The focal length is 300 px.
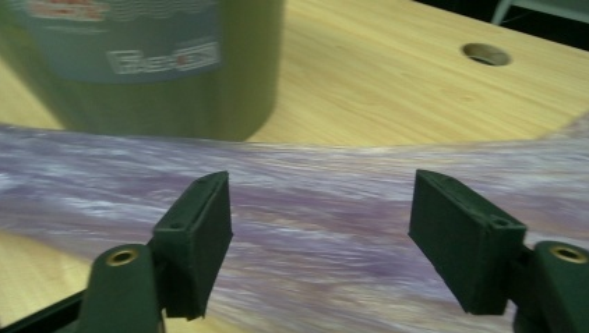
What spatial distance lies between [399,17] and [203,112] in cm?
31.3

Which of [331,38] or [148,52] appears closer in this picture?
[148,52]

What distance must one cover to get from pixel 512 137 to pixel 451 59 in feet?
0.383

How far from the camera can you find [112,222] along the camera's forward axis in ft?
0.520

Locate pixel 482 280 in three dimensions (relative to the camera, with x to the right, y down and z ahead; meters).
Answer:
(0.041, 0.025, 0.066)

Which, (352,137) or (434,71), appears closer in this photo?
(352,137)

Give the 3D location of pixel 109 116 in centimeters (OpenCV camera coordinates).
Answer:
(-9.8, -2.7, 16.0)

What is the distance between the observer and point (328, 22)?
0.355 m

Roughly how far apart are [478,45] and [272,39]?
0.270 meters

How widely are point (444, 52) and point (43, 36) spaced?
0.334 meters

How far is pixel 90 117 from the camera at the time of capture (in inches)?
6.45

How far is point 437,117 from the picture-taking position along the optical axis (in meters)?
0.245

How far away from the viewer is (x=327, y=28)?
345 millimetres

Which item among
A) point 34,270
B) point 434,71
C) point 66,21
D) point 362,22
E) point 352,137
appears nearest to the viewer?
point 66,21

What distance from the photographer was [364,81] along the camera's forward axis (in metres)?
0.275

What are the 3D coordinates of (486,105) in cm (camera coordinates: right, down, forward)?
(16.5, -5.3, 25.9)

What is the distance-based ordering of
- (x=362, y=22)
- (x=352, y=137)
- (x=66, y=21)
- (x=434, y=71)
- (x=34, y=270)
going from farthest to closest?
1. (x=362, y=22)
2. (x=434, y=71)
3. (x=352, y=137)
4. (x=34, y=270)
5. (x=66, y=21)

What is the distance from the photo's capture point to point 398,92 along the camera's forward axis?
266 mm

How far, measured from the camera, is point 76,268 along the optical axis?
151mm

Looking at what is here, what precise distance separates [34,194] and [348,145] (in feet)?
0.646

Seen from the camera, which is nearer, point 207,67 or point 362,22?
point 207,67

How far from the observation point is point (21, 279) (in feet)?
0.483

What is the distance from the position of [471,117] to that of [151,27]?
9.34 inches
